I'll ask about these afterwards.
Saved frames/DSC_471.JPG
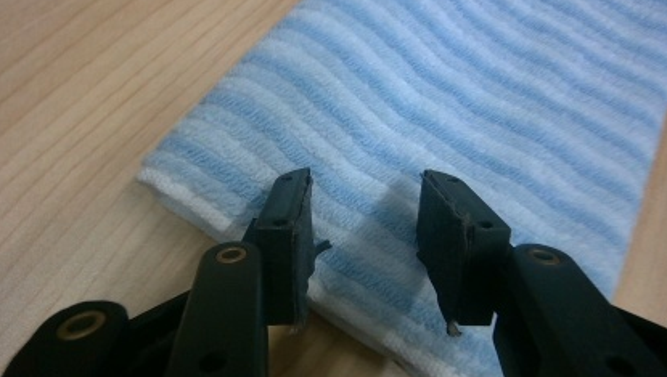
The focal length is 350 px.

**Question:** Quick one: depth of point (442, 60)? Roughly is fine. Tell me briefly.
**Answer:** Point (442, 60) sits 149 mm from the camera.

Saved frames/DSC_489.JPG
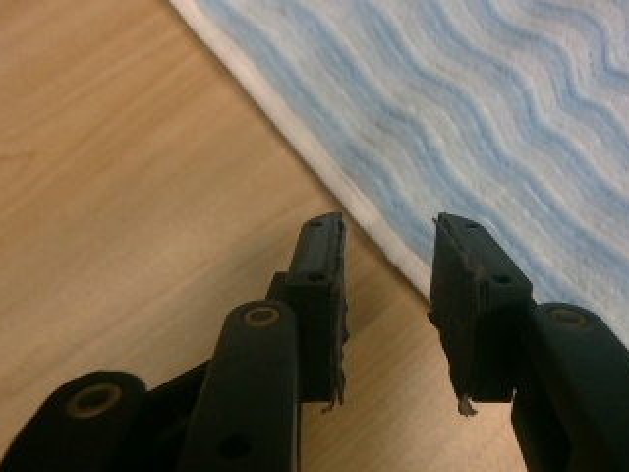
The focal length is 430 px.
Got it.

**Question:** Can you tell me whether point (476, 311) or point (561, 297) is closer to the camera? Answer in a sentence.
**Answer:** Between point (476, 311) and point (561, 297), the one that comes first in depth is point (476, 311).

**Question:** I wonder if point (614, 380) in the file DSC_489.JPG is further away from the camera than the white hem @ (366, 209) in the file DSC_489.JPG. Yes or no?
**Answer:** no

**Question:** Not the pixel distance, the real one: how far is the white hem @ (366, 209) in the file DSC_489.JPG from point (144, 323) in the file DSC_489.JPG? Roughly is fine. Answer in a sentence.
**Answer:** The white hem @ (366, 209) in the file DSC_489.JPG and point (144, 323) in the file DSC_489.JPG sit about 78 mm from each other.

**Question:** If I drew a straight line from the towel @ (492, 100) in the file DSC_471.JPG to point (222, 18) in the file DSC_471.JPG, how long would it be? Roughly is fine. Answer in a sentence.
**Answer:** Measured in 3D, the distance from the towel @ (492, 100) in the file DSC_471.JPG to point (222, 18) in the file DSC_471.JPG is 117 mm.

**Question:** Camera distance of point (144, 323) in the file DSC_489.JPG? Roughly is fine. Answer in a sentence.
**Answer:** The estimated depth of point (144, 323) in the file DSC_489.JPG from the camera is 135 mm.

